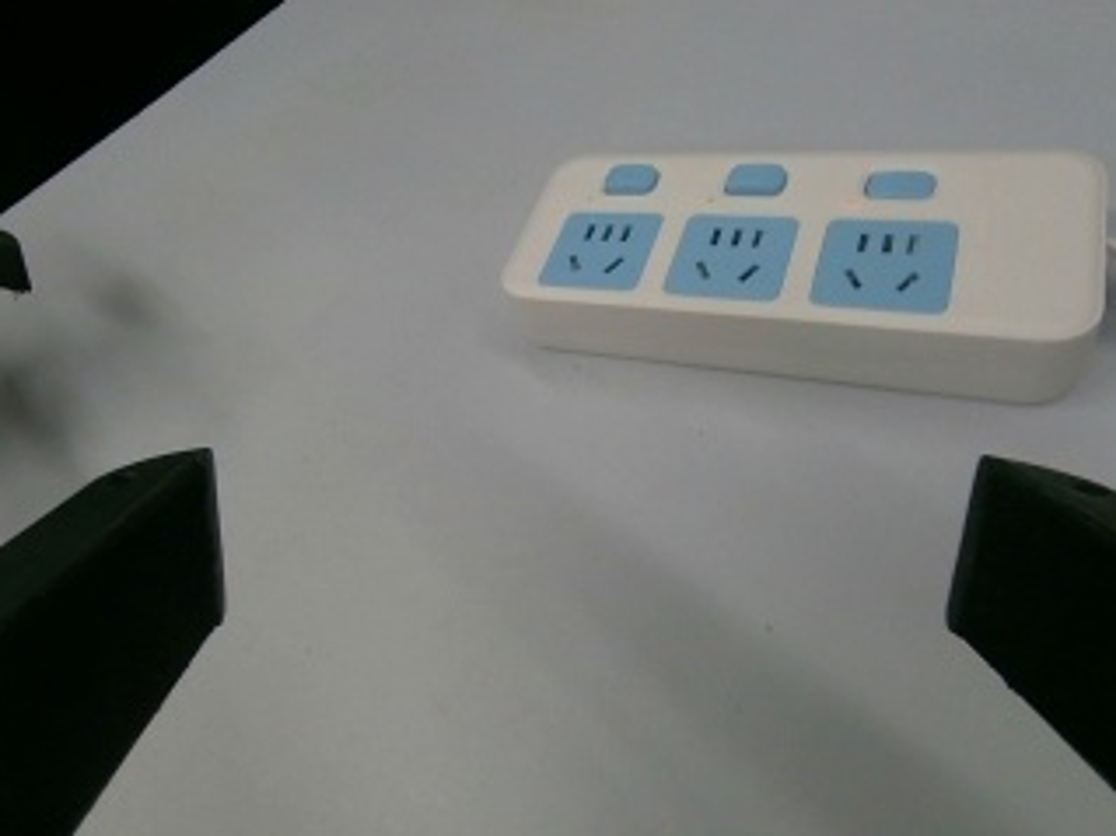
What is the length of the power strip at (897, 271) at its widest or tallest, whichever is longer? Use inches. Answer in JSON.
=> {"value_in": 6.4}
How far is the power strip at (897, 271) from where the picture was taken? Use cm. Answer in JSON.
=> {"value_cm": 20.5}
